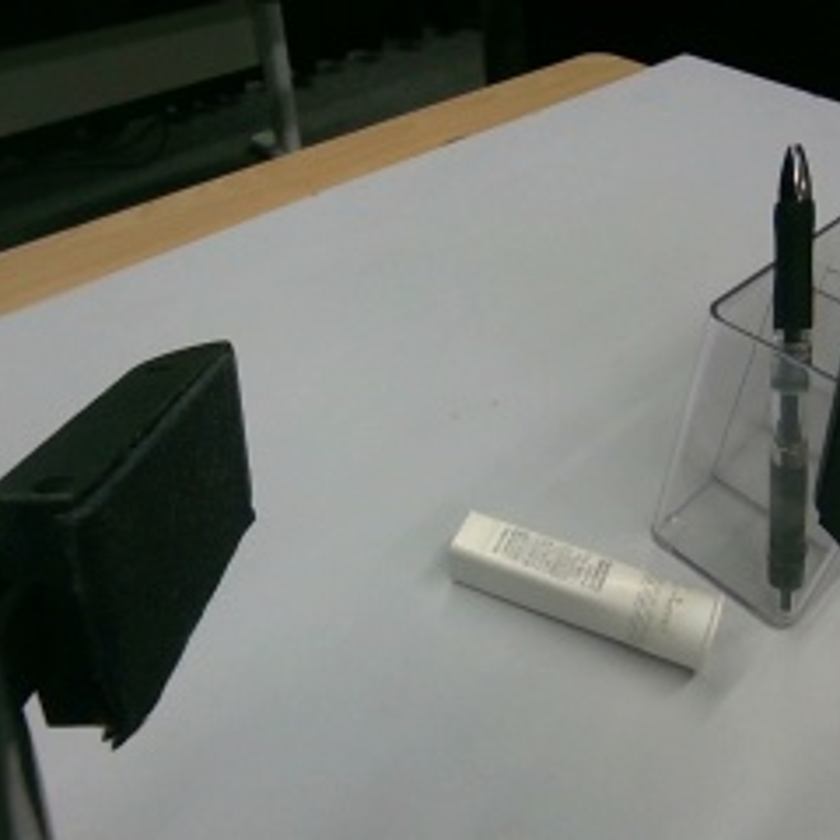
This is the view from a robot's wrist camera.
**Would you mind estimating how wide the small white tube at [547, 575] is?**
0.023 meters or so.

